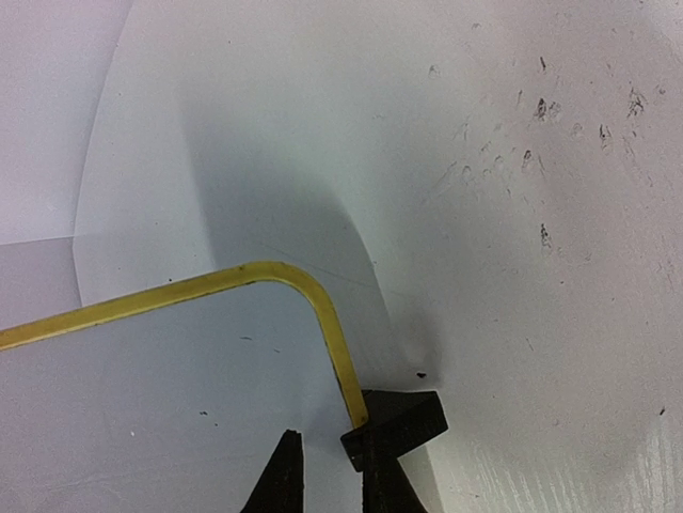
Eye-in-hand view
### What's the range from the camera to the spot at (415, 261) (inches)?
4.6 in

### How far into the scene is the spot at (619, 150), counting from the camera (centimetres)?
7.0 cm

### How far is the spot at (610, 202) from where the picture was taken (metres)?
0.074 m

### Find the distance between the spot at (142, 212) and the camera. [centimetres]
30.6 cm

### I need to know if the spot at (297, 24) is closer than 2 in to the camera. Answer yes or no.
no

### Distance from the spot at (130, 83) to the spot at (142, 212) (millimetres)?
150 mm

